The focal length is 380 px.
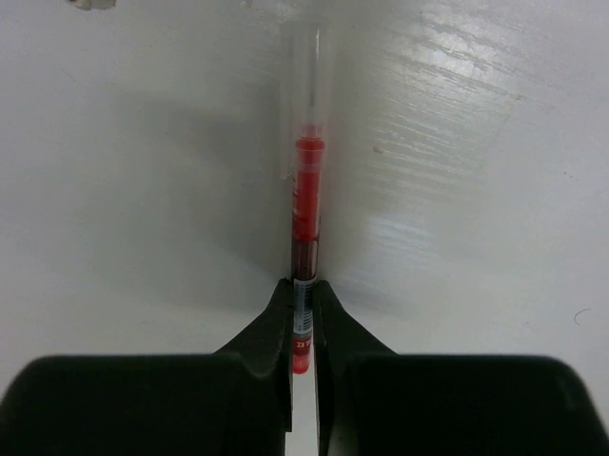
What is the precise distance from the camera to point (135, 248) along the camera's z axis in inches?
5.69

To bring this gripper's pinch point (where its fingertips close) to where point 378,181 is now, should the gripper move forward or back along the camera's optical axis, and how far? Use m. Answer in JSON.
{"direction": "back", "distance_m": 0.025}

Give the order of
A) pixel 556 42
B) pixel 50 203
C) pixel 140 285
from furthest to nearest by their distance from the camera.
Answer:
pixel 140 285 > pixel 50 203 > pixel 556 42

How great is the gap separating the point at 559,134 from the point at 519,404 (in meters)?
0.109

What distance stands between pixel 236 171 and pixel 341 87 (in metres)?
0.043

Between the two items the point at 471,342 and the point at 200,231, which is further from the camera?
the point at 471,342

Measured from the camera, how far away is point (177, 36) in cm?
10.2

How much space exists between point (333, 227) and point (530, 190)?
0.067 m

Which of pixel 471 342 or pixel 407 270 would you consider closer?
pixel 407 270

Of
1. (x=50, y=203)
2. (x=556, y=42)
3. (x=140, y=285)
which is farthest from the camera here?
(x=140, y=285)

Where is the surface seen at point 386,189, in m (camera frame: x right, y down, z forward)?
(0.025, -0.014, 0.126)

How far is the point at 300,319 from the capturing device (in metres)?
0.147

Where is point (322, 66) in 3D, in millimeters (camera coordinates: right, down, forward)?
(3, -47, 104)

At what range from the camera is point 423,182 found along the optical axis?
12.4 centimetres

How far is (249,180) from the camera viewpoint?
12.6 centimetres

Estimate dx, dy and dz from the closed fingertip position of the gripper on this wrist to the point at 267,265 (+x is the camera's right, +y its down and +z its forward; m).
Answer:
(-0.014, -0.009, -0.002)

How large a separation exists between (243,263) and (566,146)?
0.384 feet

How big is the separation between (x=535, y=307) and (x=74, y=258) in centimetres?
18.8

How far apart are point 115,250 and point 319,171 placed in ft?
0.285

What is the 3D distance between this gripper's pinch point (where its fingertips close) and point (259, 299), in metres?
0.022

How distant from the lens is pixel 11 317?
0.170 metres

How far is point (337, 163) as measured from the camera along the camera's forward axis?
0.121 meters

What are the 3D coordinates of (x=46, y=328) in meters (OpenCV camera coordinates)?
(-0.125, 0.045, 0.174)

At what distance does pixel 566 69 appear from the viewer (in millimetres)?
103

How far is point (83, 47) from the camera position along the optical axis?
0.105m

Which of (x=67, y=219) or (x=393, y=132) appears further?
(x=67, y=219)

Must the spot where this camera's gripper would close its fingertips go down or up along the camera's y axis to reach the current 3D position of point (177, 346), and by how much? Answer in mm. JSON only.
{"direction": "down", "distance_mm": 32}
